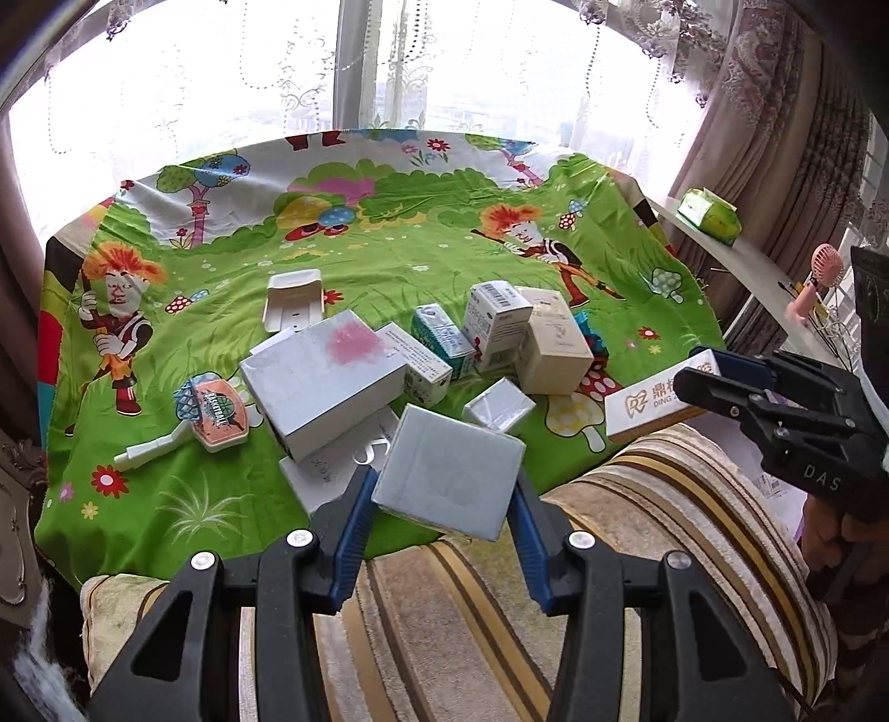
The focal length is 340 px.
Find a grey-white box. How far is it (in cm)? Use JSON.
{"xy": [448, 477], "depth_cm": 9.9}
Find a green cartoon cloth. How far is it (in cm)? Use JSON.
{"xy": [388, 244], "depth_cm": 44.6}
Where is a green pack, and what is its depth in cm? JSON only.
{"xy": [712, 217], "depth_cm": 48.3}
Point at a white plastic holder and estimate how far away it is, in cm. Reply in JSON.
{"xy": [295, 300], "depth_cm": 33.3}
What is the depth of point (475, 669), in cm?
9.8
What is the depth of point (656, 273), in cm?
44.9
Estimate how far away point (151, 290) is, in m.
0.30
